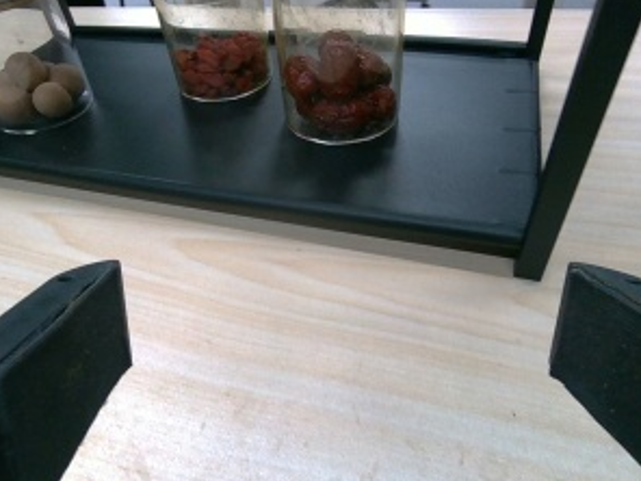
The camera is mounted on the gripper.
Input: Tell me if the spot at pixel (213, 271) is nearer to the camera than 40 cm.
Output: Yes.
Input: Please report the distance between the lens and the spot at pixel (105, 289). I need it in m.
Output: 0.071 m.
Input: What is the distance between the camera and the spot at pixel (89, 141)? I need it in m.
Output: 0.273 m.
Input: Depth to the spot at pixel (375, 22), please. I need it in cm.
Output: 21.9 cm.
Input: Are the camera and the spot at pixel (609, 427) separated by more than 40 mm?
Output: Yes.
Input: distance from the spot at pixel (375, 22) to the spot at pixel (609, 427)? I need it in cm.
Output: 19.1 cm.
